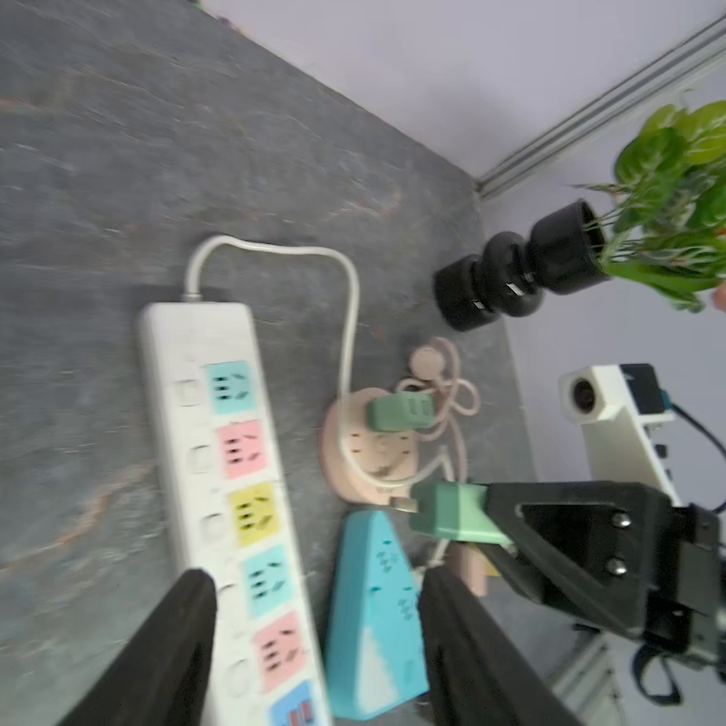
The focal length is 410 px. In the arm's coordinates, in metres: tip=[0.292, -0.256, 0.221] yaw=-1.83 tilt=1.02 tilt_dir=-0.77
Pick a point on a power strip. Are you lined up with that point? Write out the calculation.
Power strip: pixel (230, 523)
Where the gripper would land if lowered straight down: (98, 552)
Gap right in the image ≈ 0.070 m
Gap up in the image ≈ 0.016 m
Image right, in the arm's axes = (cos(yaw), sin(yaw)) = (cos(-1.83), sin(-1.83)) = (-0.256, -0.967)
Image up, in the arm's axes = (-sin(yaw), cos(yaw)) = (0.967, -0.256)
Move = gap right × image right + gap up × image up = 0.070 × (-0.256, -0.967) + 0.016 × (0.967, -0.256) = (-0.002, -0.072) m
Goal = tip + move = (0.292, -0.256) + (-0.002, -0.072) = (0.290, -0.328) m
Length of the move = √((-0.002)² + (-0.072)²) = 0.072 m
Lined up (within 0.02 m)? 0.072 ≥ 0.02, so no
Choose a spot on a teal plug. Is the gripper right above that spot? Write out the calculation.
Teal plug: pixel (400, 412)
Where the gripper would land if lowered straight down: (98, 552)
Gap right in the image ≈ 0.198 m
Gap up in the image ≈ 0.096 m
Image right, in the arm's axes = (cos(yaw), sin(yaw)) = (cos(-1.83), sin(-1.83)) = (-0.256, -0.967)
Image up, in the arm's axes = (-sin(yaw), cos(yaw)) = (0.967, -0.256)
Move = gap right × image right + gap up × image up = 0.198 × (-0.256, -0.967) + 0.096 × (0.967, -0.256) = (0.042, -0.216) m
Goal = tip + move = (0.292, -0.256) + (0.042, -0.216) = (0.334, -0.472) m
Length of the move = √(0.042² + (-0.216)²) = 0.220 m
Lined up (within 0.02 m)? 0.220 ≥ 0.02, so no
